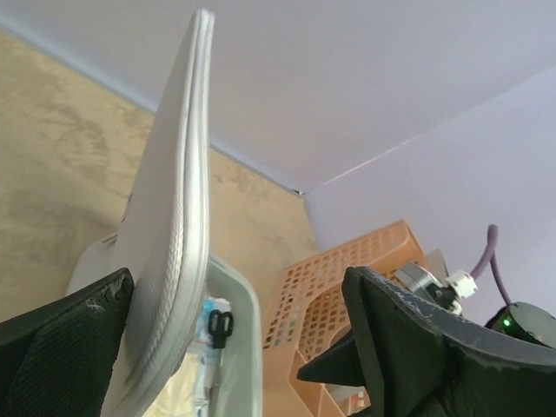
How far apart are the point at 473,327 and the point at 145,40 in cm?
57.7

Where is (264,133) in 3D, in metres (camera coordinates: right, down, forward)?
(-0.030, -0.163, 0.814)

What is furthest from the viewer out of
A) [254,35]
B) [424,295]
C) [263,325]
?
[263,325]

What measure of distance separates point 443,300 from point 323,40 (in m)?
0.470

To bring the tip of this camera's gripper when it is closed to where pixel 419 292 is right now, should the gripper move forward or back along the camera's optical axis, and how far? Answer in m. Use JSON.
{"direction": "forward", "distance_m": 0.192}

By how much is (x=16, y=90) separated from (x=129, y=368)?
444mm

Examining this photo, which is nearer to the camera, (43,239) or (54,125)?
(43,239)

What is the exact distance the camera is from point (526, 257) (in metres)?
0.827

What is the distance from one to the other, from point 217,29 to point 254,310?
41.3cm

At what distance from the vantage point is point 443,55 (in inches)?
29.34

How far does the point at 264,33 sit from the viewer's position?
58.3 centimetres

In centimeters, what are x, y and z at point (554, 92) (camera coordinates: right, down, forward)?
(63.2, -26.5, 87.0)

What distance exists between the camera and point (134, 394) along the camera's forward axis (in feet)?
0.373

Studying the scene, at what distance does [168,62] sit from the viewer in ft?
1.917

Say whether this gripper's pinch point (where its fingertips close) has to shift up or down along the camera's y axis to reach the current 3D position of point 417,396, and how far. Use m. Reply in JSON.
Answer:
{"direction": "down", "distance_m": 0.021}

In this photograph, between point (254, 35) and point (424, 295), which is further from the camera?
point (254, 35)

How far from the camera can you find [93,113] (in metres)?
0.515

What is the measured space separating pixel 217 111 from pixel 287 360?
1.510 ft

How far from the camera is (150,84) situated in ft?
2.012

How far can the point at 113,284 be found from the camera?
0.407 feet

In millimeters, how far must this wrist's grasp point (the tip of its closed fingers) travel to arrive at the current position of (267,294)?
582

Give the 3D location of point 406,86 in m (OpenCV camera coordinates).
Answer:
(0.272, -0.260, 0.805)

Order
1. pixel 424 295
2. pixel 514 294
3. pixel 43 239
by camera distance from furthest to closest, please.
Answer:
pixel 514 294
pixel 43 239
pixel 424 295

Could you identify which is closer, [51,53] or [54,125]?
[54,125]

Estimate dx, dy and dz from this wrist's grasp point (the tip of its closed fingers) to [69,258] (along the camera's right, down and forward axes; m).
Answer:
(-0.214, 0.028, 0.246)

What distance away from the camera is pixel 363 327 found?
136mm

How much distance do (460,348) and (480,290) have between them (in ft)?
2.944
